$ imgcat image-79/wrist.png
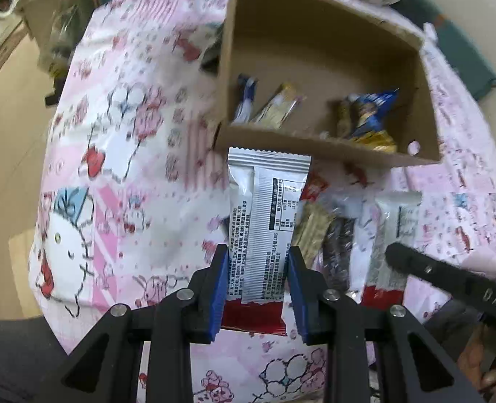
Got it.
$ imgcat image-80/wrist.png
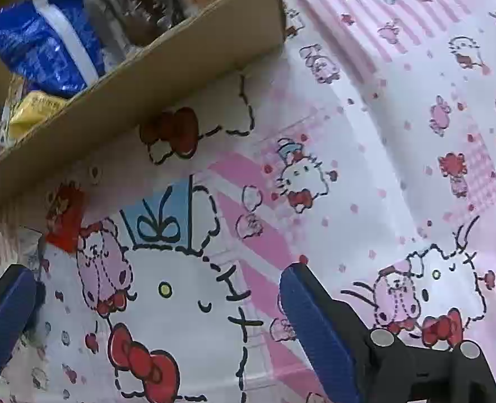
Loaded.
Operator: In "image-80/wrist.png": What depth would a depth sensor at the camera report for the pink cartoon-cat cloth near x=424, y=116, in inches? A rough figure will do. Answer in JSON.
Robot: {"answer_in": 6}
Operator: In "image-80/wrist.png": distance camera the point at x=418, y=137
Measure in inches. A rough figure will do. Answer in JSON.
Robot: {"answer_in": 6}
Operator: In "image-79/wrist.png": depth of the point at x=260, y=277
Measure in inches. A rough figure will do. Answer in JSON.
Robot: {"answer_in": 4}
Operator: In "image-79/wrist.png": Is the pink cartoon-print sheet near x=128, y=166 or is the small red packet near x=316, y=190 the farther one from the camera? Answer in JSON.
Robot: {"answer": "small red packet"}
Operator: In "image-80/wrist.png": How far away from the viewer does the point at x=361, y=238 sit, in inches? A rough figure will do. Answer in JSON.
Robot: {"answer_in": 6}
